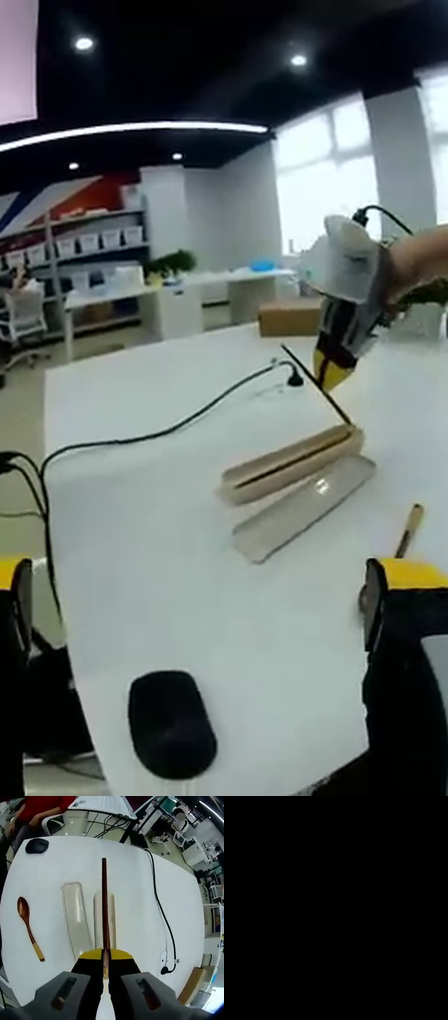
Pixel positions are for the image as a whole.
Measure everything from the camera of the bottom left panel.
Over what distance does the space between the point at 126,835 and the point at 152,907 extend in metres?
0.501

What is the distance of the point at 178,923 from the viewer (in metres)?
0.383

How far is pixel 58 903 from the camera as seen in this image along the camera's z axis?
0.236m

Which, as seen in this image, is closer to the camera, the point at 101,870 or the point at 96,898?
the point at 96,898

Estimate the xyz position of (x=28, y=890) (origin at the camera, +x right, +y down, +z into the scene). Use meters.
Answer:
(-0.242, -0.051, 0.207)

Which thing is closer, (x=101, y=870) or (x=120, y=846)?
(x=101, y=870)

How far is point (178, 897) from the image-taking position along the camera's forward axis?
41.6 centimetres

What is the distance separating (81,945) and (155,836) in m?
2.327

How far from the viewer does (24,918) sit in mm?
184

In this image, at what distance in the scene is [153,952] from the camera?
12.16 inches

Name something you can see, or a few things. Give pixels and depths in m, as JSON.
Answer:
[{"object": "case", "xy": [99, 922], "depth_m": 0.258}]

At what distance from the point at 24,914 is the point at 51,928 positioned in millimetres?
88

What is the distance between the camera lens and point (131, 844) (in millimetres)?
1407

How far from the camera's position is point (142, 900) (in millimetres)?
328

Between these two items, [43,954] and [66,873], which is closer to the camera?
[43,954]

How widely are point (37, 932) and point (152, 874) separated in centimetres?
45.6

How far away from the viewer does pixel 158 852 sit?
165.2cm

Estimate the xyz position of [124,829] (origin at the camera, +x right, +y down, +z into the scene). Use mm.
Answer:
(300, -1575, 1516)
